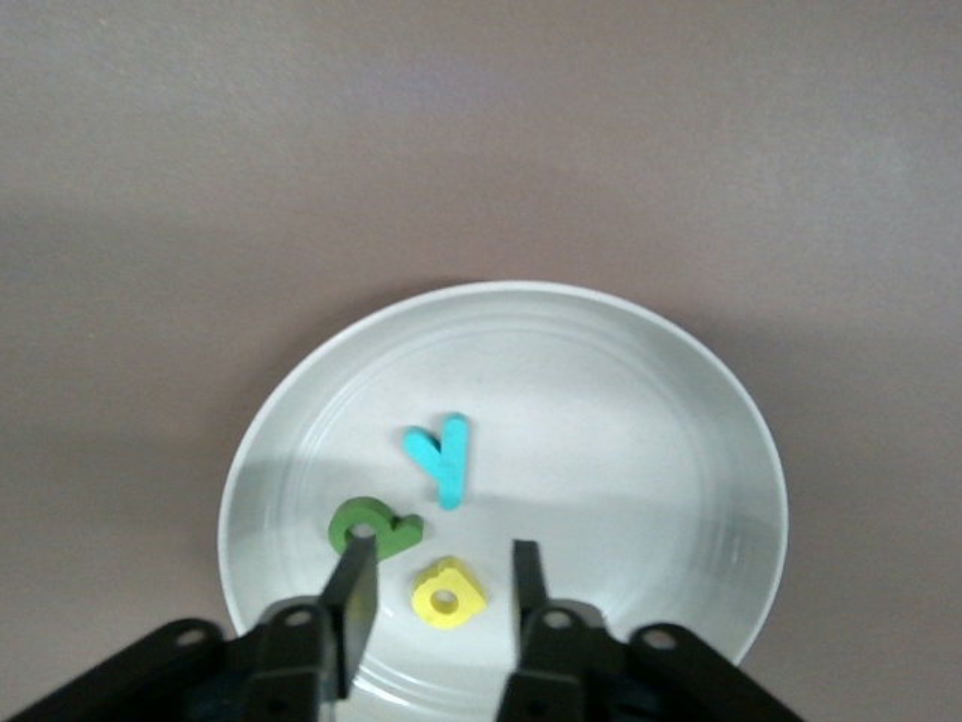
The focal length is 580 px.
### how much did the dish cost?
Can't tell from the photo.

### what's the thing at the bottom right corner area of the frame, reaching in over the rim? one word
Gripper

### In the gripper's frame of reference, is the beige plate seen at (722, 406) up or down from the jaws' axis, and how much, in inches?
up: 1.6

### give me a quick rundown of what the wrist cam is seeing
A round white dish sits on a plain brownish-grey surface, with three small letter-shaped pieces in it: one blue, one green and one yellow. Two black gripper fingers reach in from the bottom edge, and the left one partly overlaps the green piece.

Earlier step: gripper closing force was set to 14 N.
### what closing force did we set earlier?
The closing force was set to 14 N.

